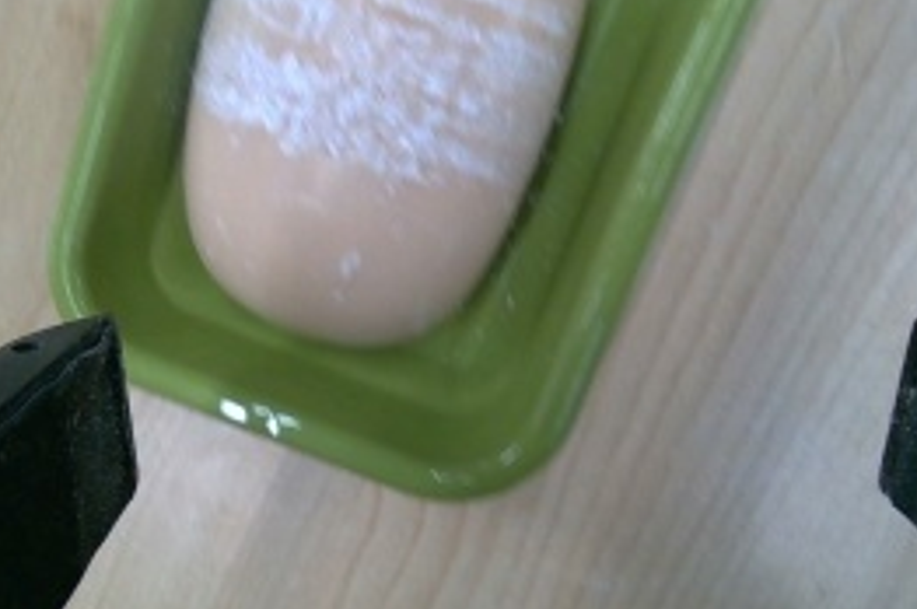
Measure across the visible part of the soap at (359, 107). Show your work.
True span ~ 5.6 cm
Opposite edges: (193, 77), (545, 141)
Span in pixels = sqrt((545 - 193)**2 + (141 - 77)**2) = 358 px
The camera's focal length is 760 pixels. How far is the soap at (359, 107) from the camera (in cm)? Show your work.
Distance = focal length * true span / span in pixels = 760 * 5.6 / 358 = 11.9 cm
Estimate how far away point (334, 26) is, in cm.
11.1
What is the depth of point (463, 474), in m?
0.123
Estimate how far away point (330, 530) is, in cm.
16.7
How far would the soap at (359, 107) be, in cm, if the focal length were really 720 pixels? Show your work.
Distance = focal length * true span / span in pixels = 720 * 5.6 / 358 = 11.3 cm
